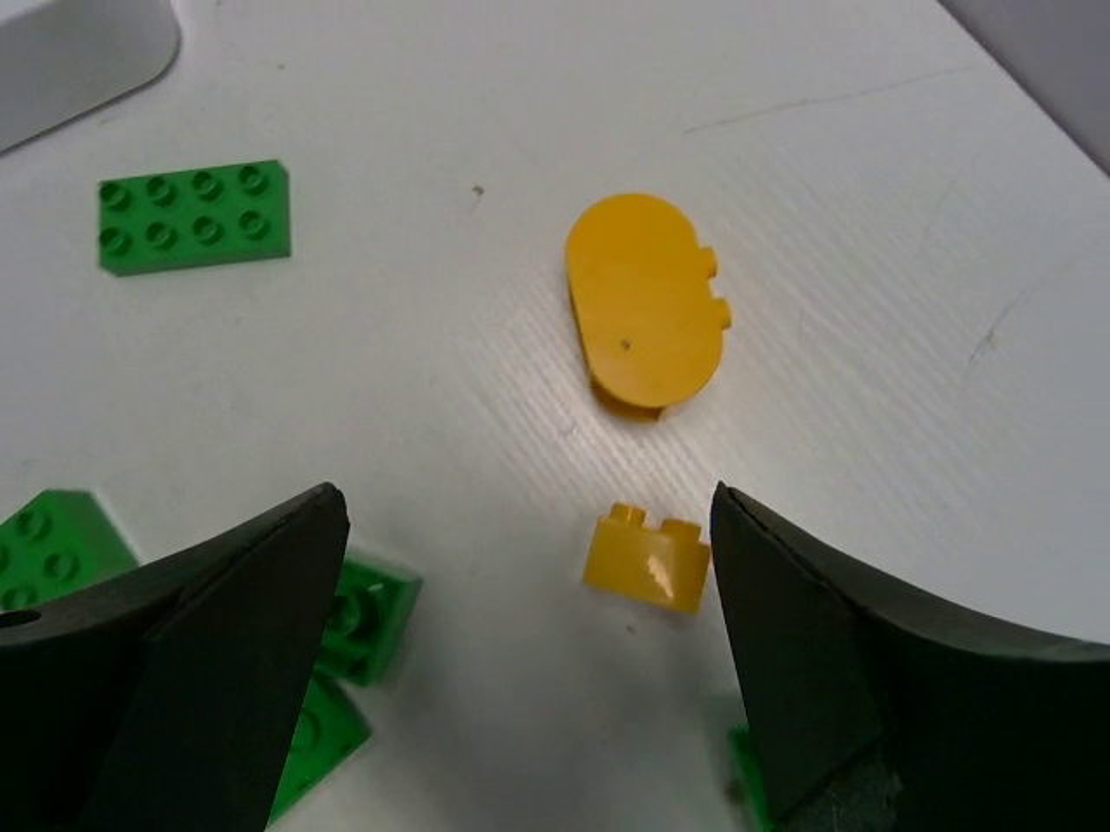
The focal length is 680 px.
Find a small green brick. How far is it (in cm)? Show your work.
Pixel: (195, 217)
Opposite edges: (100, 229), (289, 206)
Size in pixels = √((289 - 100)² + (229 - 206)²) = 190 px
Actual size ≈ 6.3 cm
Distance from the camera = focal length × actual size / size in pixels = 680 × 6.3 / 190 = 22.5 cm
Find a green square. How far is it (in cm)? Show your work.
Pixel: (375, 597)
Opposite edges: (347, 679), (385, 566)
Size in pixels = √((385 - 347)² + (679 - 566)²) = 119 px
Actual size ≈ 3.4 cm
Distance from the camera = focal length × actual size / size in pixels = 680 × 3.4 / 119 = 19.4 cm
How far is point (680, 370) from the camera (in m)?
0.188
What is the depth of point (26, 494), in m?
0.227
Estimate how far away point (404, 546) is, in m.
0.217
